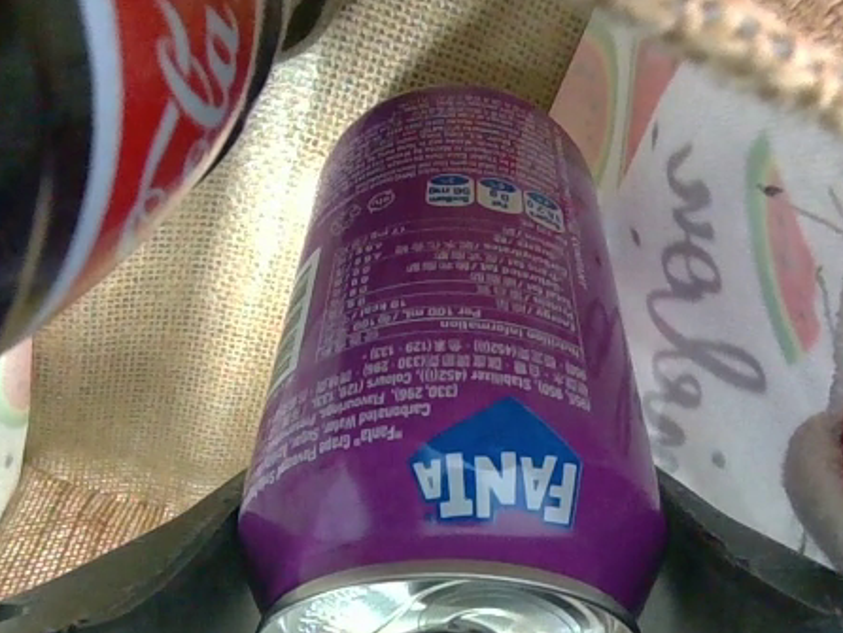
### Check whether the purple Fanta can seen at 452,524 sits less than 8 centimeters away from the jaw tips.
Yes

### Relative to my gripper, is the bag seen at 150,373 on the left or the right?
Left

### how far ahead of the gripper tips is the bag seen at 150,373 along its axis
6.2 centimeters

